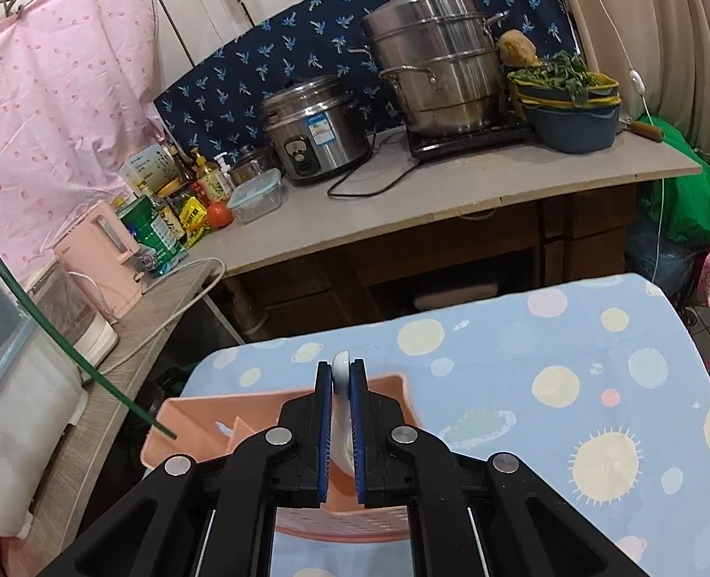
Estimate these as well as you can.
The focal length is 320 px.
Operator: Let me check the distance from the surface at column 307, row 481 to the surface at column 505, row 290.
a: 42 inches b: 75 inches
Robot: a
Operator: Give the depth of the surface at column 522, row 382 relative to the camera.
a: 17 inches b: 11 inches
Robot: b
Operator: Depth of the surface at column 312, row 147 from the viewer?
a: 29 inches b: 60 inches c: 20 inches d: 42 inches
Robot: a
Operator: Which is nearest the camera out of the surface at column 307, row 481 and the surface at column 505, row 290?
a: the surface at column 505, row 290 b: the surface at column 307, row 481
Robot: b
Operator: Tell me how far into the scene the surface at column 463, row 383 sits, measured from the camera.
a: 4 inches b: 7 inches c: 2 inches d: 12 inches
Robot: d
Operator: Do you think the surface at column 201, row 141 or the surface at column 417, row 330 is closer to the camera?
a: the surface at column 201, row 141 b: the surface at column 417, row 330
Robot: b
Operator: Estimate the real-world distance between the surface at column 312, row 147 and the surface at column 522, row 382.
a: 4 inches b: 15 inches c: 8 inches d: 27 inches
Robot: d
